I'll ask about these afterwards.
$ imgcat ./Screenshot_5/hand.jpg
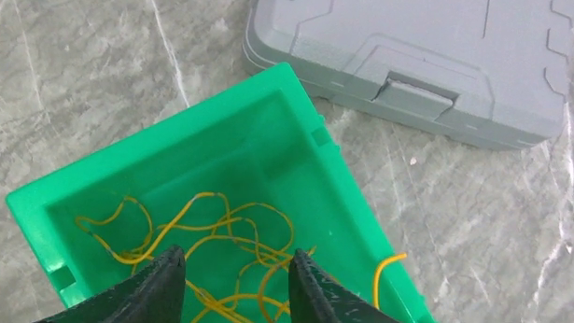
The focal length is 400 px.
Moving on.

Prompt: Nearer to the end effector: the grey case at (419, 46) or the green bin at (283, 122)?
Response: the green bin

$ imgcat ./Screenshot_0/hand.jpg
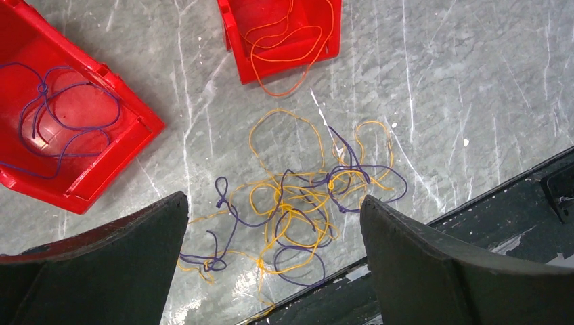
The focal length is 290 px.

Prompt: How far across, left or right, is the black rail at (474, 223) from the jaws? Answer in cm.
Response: 25.5 cm right

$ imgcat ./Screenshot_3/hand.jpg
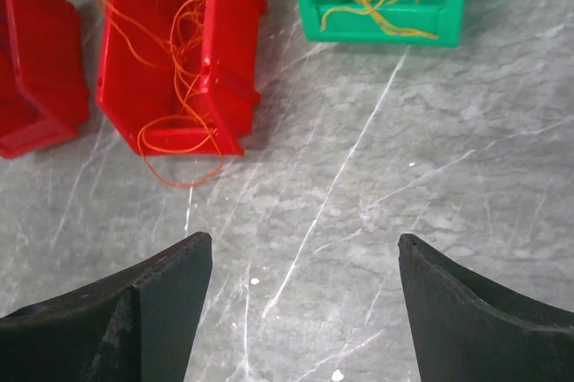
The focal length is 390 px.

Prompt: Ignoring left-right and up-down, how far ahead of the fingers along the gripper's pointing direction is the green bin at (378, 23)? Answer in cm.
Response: 18.8 cm

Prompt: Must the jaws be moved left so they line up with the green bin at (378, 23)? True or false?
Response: false

